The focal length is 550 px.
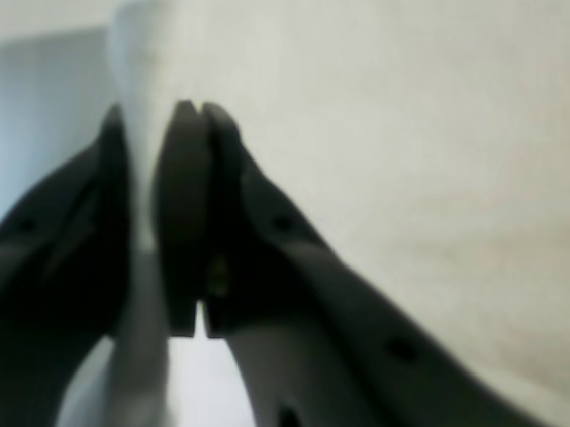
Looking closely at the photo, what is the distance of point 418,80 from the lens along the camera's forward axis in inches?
6.50

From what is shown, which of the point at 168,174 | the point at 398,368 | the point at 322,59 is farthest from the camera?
the point at 322,59

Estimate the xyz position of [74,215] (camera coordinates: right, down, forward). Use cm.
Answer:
(-3.4, 0.0, 8.5)

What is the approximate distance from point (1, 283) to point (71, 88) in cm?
8.2

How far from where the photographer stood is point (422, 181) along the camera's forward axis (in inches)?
6.51

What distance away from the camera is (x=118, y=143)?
0.097 metres

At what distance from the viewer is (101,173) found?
0.304 feet

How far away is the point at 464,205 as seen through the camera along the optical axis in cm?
16.9

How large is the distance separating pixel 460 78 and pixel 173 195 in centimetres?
10.8

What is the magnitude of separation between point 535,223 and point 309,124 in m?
0.072

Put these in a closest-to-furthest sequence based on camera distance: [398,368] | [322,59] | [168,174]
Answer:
1. [398,368]
2. [168,174]
3. [322,59]

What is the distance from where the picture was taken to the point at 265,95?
0.150 metres

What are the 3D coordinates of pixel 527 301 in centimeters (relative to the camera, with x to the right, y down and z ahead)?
(6.7, 2.4, 17.7)

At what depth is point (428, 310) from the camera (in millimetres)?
169

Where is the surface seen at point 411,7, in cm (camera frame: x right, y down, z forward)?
(3.5, -6.0, 16.5)

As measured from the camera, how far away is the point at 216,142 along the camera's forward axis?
0.334 ft

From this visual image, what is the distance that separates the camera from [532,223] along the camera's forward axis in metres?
0.176

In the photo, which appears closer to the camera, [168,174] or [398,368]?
[398,368]

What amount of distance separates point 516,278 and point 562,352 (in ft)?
0.086

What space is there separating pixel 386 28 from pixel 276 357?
0.111 meters

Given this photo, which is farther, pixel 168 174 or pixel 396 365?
pixel 168 174

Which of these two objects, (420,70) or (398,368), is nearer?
(398,368)

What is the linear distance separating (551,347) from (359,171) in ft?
0.252
